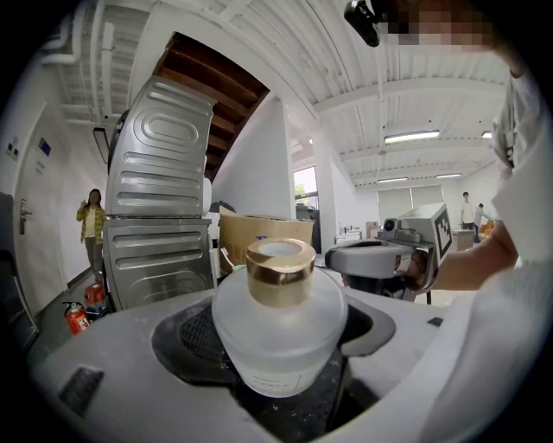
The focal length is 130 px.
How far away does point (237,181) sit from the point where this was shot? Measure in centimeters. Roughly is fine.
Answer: 179 centimeters
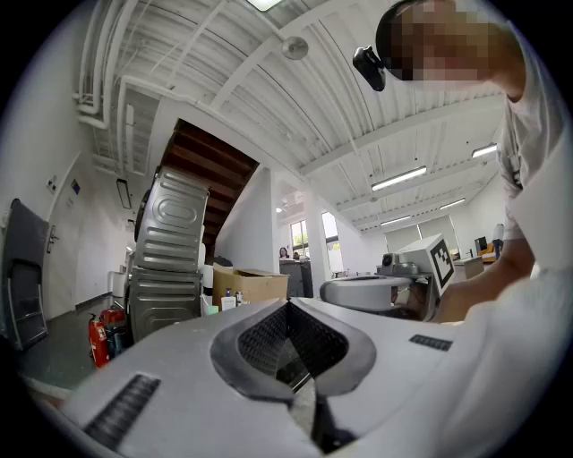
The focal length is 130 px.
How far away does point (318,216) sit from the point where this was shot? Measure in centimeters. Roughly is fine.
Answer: 239 centimeters
